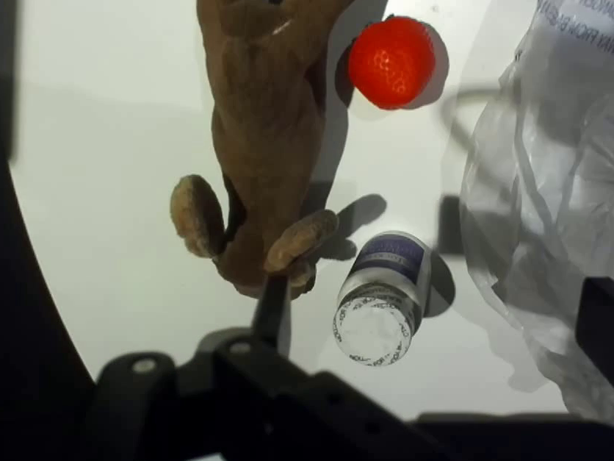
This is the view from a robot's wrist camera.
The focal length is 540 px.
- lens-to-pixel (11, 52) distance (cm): 37.3
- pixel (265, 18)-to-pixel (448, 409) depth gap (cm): 13.5
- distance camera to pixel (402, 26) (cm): 25.9
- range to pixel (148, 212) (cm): 38.6
